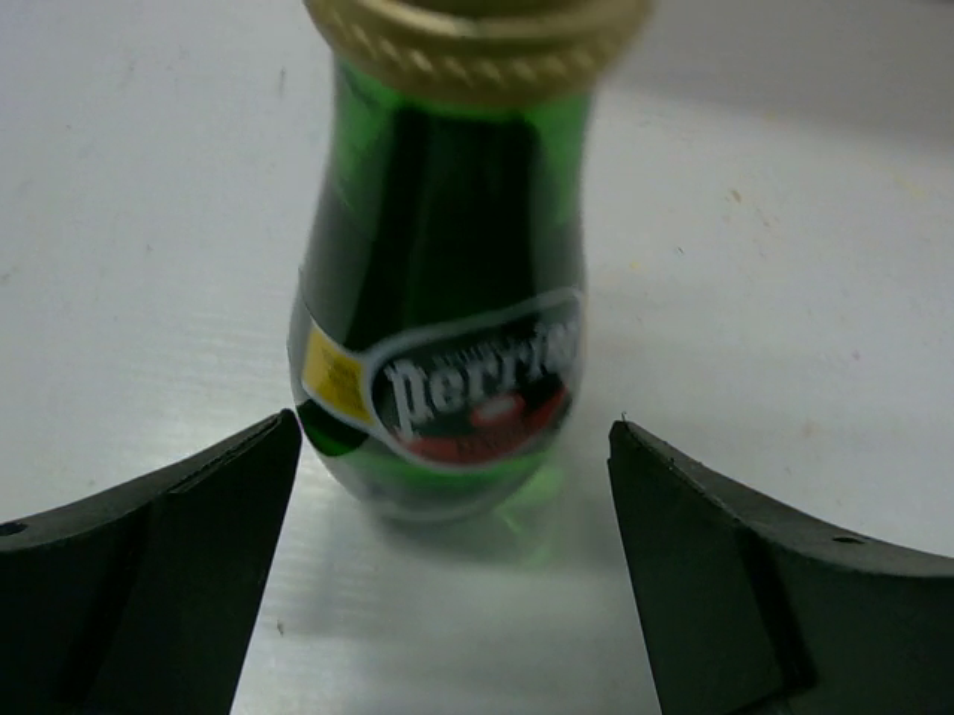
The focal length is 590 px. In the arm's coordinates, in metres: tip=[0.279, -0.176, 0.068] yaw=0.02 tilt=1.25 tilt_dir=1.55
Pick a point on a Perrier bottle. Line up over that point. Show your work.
Perrier bottle: pixel (436, 341)
Going straight down, the gripper lands at: (451, 430)
Gap right in the picture ~ -0.007 m
Gap up in the picture ~ -0.005 m (measured in the arm's xy plane; from this camera angle, the point appears above the landing spot)
Picture right, in the arm's axes = (cos(yaw), sin(yaw)) = (cos(0.02), sin(0.02)) = (1.000, 0.020)
Picture up, in the arm's axes = (-sin(yaw), cos(yaw)) = (-0.020, 1.000)
Move = gap right * picture right + gap up * picture up = -0.007 * (1.000, 0.020) + (-0.005) * (-0.020, 1.000) = (-0.007, -0.005) m
Goal = tip + move = (0.279, -0.176) + (-0.007, -0.005) = (0.272, -0.181) m
Distance to move = sqrt((-0.007)**2 + (-0.005)**2) = 0.009 m
Lined up before moving (within 0.02 m)? 0.009 < 0.02, so yes
